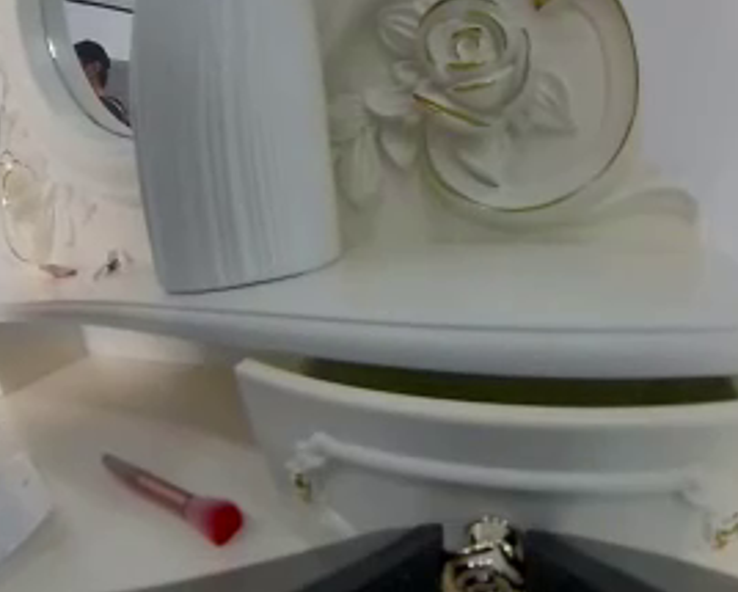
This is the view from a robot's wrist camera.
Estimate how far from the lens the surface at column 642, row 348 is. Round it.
About 8 cm
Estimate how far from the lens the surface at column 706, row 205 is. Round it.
About 17 cm
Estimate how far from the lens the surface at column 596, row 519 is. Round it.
About 9 cm
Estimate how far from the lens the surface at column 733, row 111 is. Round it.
About 15 cm
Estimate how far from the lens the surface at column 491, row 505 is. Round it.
About 10 cm
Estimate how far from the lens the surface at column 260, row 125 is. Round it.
About 17 cm
